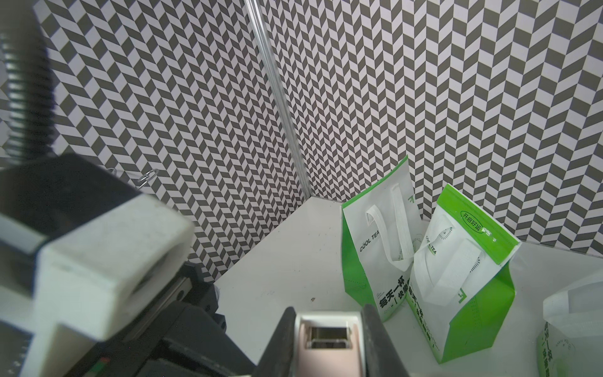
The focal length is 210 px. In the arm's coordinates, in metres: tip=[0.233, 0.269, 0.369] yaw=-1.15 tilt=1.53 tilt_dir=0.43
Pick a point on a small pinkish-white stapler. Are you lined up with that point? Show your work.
Small pinkish-white stapler: pixel (328, 339)
Going straight down, the gripper lands at: (326, 317)
Gap right in the image ≈ 0.001 m
Gap up in the image ≈ -0.012 m
Image right, in the arm's axes = (cos(yaw), sin(yaw)) = (cos(-1.15), sin(-1.15)) = (0.408, -0.913)
Image up, in the arm's axes = (-sin(yaw), cos(yaw)) = (0.913, 0.408)
Move = gap right × image right + gap up × image up = 0.001 × (0.408, -0.913) + (-0.012) × (0.913, 0.408) = (-0.011, -0.006) m
New position = tip + move = (0.233, 0.269) + (-0.011, -0.006) = (0.222, 0.263) m
Distance to move = √((-0.011)² + (-0.006)²) = 0.013 m
Lined up (within 0.02 m)? 0.013 < 0.02, so yes
